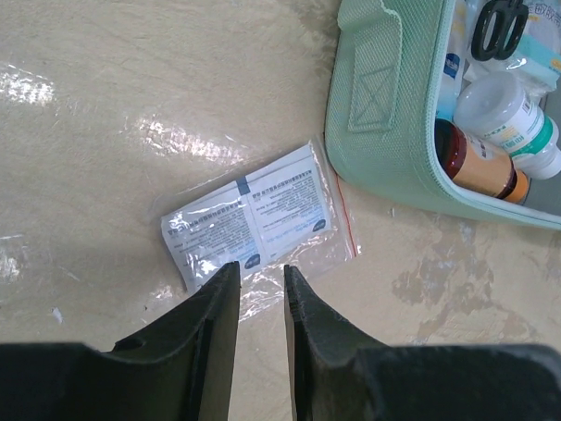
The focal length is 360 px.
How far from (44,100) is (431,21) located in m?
0.177

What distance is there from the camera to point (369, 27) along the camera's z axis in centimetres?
18.3

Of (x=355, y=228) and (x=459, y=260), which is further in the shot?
(x=459, y=260)

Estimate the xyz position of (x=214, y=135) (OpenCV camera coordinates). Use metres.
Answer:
(-0.036, -0.041, 0.198)

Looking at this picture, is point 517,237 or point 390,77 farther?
point 517,237

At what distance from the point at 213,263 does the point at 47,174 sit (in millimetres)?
89

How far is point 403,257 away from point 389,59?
152mm

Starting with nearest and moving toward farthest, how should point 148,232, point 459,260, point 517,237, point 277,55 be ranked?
1. point 148,232
2. point 277,55
3. point 459,260
4. point 517,237

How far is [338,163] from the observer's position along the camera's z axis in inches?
8.78

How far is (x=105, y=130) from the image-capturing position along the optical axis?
17.3 cm

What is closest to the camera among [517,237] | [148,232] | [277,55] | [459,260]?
[148,232]

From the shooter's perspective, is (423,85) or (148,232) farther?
(148,232)

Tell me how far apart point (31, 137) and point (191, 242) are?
86mm

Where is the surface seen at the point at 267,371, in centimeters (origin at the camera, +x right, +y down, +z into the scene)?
(-0.9, 10.3, 22.9)

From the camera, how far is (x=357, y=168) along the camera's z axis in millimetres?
210

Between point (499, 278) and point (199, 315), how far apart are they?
335mm

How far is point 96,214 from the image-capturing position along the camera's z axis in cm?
17.5

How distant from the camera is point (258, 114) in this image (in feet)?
0.684

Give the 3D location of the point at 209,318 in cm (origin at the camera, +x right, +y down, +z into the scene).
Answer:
(-1.7, 2.7, 8.9)

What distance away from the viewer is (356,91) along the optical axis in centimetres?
19.8

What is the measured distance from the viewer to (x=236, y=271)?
141mm

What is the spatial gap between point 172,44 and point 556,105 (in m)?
0.318

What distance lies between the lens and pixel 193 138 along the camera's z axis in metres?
0.193
